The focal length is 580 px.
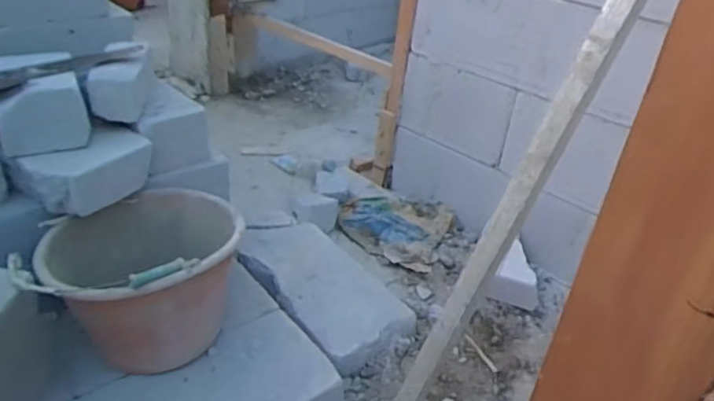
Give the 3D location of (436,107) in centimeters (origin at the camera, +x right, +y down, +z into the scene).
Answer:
(20.0, -23.6, 146.4)

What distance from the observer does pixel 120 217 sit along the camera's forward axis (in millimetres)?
891

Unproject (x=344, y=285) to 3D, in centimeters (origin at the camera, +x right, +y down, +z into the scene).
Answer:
(-2.4, 16.7, 113.9)

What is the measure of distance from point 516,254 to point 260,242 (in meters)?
0.57

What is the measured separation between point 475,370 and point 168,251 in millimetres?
622

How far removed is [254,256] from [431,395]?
1.483 ft

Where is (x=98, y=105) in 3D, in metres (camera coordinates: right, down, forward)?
(-0.425, -0.156, 0.950)

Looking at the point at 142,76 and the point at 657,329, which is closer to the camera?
the point at 657,329

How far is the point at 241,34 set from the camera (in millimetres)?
2159

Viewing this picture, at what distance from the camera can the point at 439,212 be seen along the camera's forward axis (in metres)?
1.55

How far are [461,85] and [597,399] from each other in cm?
104.5

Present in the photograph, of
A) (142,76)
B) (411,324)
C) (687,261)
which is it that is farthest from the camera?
(411,324)

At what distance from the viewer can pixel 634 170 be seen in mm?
362

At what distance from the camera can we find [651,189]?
0.36 meters

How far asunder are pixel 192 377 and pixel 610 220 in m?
0.70

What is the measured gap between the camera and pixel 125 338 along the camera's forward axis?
810mm

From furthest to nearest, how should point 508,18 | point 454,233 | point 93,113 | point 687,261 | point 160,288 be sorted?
point 454,233, point 508,18, point 93,113, point 160,288, point 687,261

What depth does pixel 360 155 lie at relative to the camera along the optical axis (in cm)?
187.3

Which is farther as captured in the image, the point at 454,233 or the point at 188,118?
the point at 454,233

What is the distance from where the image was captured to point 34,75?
0.91m

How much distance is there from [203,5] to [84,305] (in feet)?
5.15

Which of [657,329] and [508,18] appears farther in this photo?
[508,18]

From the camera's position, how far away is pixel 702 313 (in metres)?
0.36
